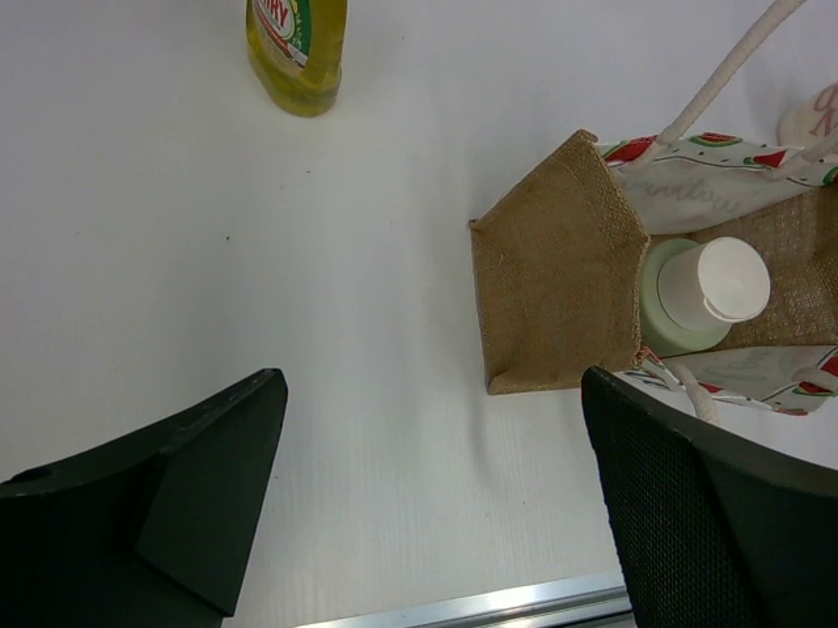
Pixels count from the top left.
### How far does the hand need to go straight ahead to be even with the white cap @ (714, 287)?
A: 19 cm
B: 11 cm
B

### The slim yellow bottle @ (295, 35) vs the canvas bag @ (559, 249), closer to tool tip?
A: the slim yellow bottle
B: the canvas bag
B

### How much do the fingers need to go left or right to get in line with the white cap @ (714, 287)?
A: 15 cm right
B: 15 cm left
A

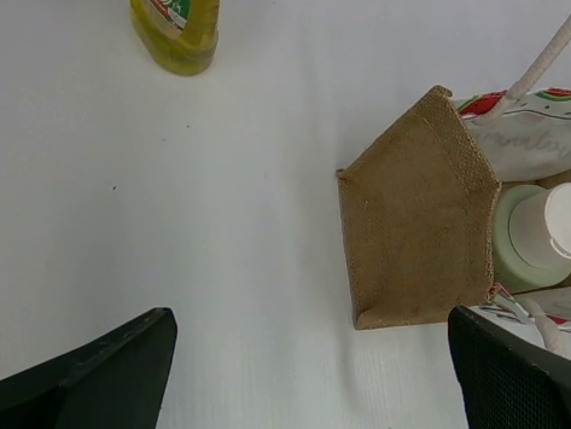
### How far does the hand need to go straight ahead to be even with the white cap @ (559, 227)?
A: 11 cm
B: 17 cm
A

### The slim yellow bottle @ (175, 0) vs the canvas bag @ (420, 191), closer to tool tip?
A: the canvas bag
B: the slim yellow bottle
A

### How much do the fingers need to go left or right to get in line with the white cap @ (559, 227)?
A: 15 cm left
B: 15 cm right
B

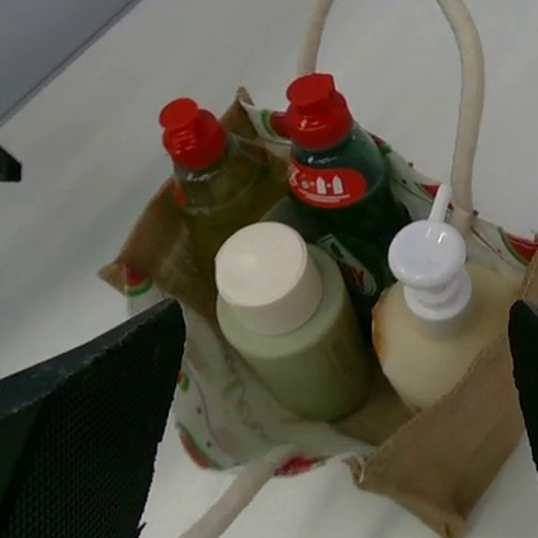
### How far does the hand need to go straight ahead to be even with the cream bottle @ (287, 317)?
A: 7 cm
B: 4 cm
A

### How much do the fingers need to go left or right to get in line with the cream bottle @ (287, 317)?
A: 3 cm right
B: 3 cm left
B

